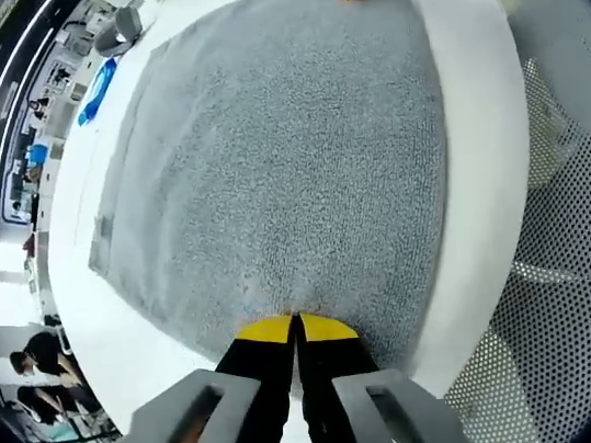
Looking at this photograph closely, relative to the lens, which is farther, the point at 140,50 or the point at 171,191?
the point at 140,50

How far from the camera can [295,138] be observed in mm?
133

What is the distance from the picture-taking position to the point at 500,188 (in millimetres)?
88

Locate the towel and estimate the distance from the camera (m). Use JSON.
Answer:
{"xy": [282, 151], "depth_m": 0.135}

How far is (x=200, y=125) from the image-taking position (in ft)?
0.550

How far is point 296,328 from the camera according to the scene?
111mm

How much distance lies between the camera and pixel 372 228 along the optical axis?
11.3 cm

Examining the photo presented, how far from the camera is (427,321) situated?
99mm

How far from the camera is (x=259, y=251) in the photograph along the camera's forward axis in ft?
0.445

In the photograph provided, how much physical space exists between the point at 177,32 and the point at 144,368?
1.520 ft

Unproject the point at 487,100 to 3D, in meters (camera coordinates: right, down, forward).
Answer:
(0.117, -0.073, 0.090)

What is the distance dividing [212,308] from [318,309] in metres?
0.077

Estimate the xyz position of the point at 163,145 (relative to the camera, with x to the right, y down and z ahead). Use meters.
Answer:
(-0.126, -0.070, 0.186)

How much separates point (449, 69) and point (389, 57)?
41 millimetres

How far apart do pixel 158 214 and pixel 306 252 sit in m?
0.140

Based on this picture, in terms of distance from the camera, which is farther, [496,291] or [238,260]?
[238,260]

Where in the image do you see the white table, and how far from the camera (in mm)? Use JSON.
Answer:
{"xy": [479, 84], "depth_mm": 91}

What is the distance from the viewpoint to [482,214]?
92 mm

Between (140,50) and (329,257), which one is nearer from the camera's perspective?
(329,257)
